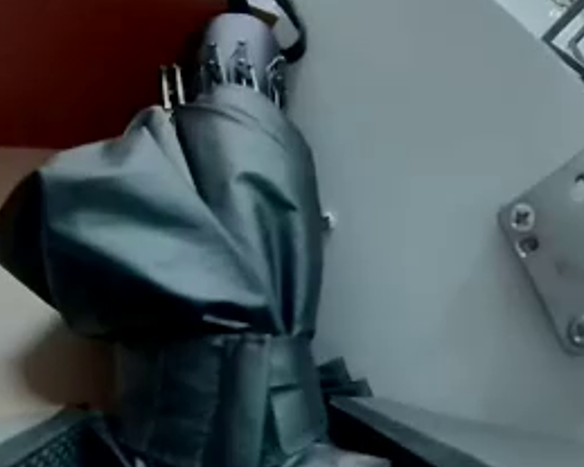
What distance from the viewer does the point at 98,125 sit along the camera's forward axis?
138 millimetres

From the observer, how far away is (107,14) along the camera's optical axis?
3.95 inches

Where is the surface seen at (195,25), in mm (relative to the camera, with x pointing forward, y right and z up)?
(130, -38, 91)

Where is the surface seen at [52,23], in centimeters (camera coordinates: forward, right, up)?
(9.2, -8.2, 7.9)

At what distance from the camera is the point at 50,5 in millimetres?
86

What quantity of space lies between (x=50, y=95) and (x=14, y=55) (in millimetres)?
24

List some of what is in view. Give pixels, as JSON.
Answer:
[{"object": "folded black umbrella", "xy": [208, 235]}]

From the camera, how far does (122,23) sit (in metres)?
0.11

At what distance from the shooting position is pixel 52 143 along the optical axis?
13.3cm

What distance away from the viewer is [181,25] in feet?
0.41

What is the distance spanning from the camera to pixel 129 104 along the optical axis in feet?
0.45

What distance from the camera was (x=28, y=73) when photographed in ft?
0.33
